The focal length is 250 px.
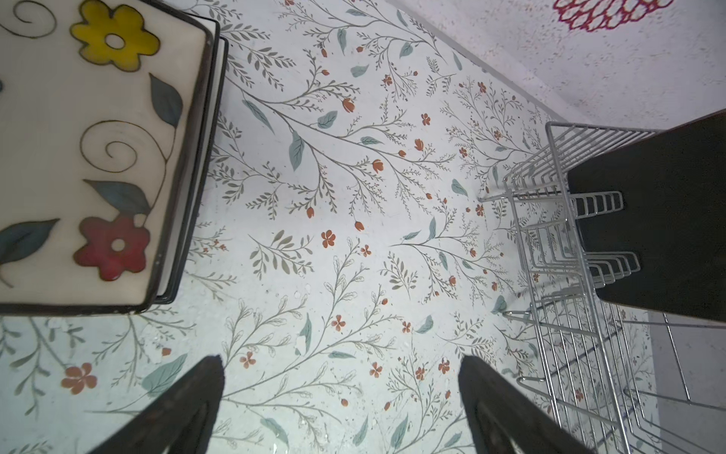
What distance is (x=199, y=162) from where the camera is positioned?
0.673 feet

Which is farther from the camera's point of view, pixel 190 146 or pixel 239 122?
pixel 239 122

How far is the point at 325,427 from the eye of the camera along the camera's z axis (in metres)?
0.23

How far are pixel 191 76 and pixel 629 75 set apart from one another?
686 mm

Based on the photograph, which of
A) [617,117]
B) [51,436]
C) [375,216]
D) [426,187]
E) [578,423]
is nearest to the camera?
[51,436]

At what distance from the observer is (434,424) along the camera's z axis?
28.2cm

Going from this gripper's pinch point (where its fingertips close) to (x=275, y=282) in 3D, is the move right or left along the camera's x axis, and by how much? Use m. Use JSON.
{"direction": "left", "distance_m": 0.061}

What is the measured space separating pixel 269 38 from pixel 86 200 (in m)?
0.22

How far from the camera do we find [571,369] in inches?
15.51

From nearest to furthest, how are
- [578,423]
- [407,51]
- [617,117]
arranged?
1. [407,51]
2. [578,423]
3. [617,117]

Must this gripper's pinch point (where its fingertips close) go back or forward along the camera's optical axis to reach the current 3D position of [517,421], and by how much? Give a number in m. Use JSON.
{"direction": "back", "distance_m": 0.029}

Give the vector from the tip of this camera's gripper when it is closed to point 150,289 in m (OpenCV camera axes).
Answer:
(-0.122, -0.012, 0.070)

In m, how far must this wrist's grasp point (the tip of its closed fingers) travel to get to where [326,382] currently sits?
0.17

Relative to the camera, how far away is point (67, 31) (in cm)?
17.5

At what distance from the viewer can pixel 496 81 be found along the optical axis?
42.8 cm

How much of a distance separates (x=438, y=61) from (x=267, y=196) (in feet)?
1.06

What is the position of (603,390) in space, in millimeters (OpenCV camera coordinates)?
(424, 250, 411)

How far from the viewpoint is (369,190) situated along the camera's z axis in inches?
11.56

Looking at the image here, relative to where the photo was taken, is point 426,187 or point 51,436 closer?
point 51,436

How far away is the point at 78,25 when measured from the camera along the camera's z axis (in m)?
0.18

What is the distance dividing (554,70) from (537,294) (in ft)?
1.25

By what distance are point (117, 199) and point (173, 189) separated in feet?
0.11

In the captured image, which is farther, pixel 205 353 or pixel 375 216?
pixel 375 216

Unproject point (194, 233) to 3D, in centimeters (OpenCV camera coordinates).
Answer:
(-12.5, 0.7, 21.7)

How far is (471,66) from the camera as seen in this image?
1.335 feet

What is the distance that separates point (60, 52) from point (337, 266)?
256 millimetres

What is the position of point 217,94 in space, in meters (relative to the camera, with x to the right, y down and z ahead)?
(-0.107, -0.107, 0.221)
